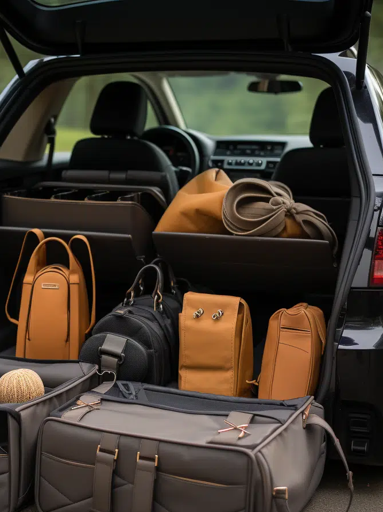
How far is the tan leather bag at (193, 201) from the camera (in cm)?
331.4
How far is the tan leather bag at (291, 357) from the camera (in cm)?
298.8
